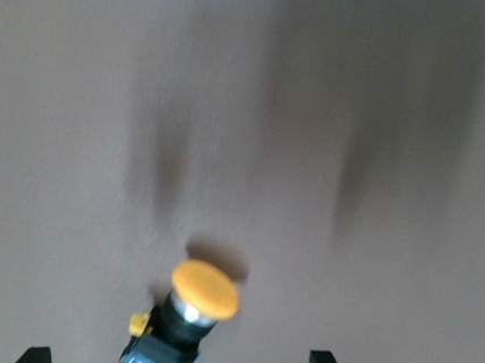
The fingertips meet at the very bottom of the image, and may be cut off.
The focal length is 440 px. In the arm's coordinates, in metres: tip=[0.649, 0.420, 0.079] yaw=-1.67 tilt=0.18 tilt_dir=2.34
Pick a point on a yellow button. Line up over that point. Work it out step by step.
Yellow button: pixel (203, 286)
Spot straight below the gripper: (201, 299)
Offset right in the image ≈ 0.001 m
Offset up in the image ≈ 0.003 m
Image right, in the arm's axes = (cos(yaw), sin(yaw)) = (cos(-1.67), sin(-1.67)) = (-0.099, -0.995)
Image up, in the arm's axes = (-sin(yaw), cos(yaw)) = (0.995, -0.099)
Move = offset right * image right + offset up * image up = 0.001 * (-0.099, -0.995) + 0.003 * (0.995, -0.099) = (0.003, -0.001) m
Goal = tip + move = (0.649, 0.420) + (0.003, -0.001) = (0.652, 0.419) m
Length of the move = sqrt(0.003^2 + (-0.001)^2) = 0.003 m
Already lined up (within 0.02 m)? 0.003 < 0.02, so yes
